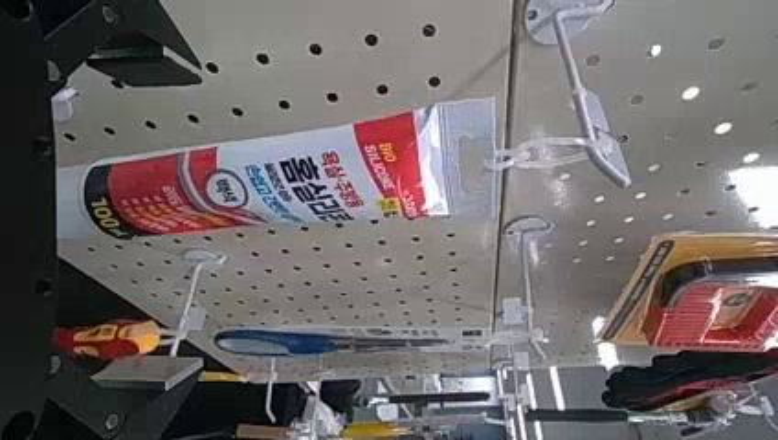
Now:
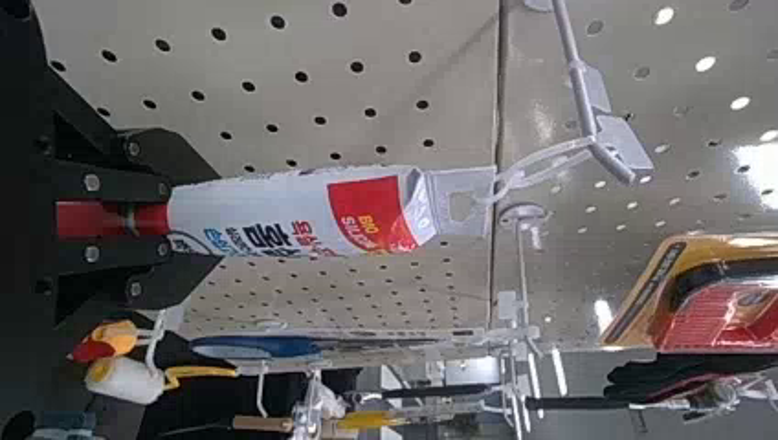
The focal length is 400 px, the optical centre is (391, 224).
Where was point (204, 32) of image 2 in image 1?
[251, 56]
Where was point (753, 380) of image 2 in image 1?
[747, 395]
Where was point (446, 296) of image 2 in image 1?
[452, 306]
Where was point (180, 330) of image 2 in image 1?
[195, 338]
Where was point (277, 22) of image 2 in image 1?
[316, 50]
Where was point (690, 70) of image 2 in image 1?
[678, 98]
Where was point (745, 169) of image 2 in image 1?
[732, 188]
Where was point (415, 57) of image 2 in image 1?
[434, 82]
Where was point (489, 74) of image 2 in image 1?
[499, 98]
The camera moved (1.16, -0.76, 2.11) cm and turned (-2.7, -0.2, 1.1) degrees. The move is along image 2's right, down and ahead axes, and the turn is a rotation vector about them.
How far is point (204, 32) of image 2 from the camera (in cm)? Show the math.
In image 1: (251, 56)
Lens distortion: small
Corrected for the turn = (251, 56) rotated by (2.7, 0.2, -1.1) degrees = (246, 36)
Disparity in x = 246 - 204 = 42 px
Pixels from centre = 246 - 391 = -145 px
Depth = (focal length × move right - pixels from centre × move ahead) / disparity = (400 × 1.16 - (-145) × 2.11) / 42 = (464 - (-305.95)) / 42 = 769.95 / 42 = 18.3 cm
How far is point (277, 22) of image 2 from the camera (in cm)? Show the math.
In image 1: (316, 50)
Lens distortion: small
Corrected for the turn = (316, 50) rotated by (2.7, 0.2, -1.1) degrees = (312, 29)
Disparity in x = 312 - 277 = 35 px
Pixels from centre = 312 - 391 = -79 px
Depth = (focal length × move right - pixels from centre × move ahead) / disparity = (400 × 1.16 - (-79) × 2.11) / 35 = (464 - (-166.69)) / 35 = 630.69 / 35 = 18.0 cm
